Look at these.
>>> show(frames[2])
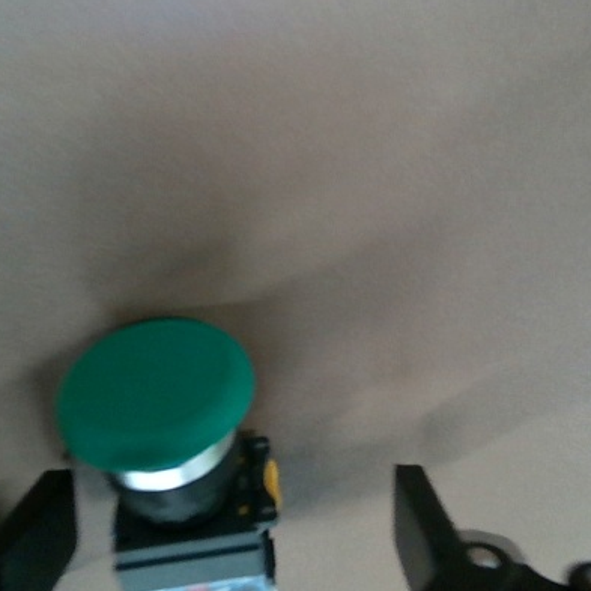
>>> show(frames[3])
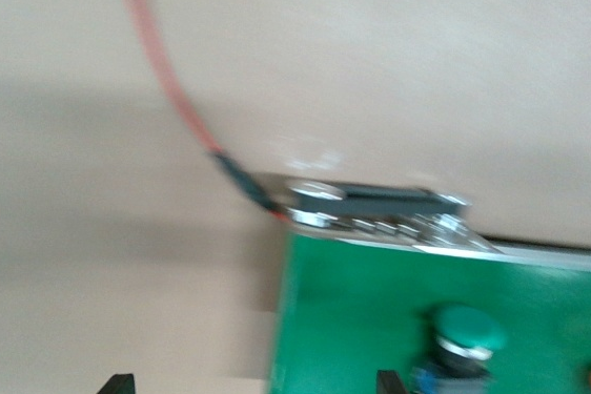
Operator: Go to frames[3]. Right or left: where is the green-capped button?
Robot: right
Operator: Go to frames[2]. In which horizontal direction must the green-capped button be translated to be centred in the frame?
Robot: right
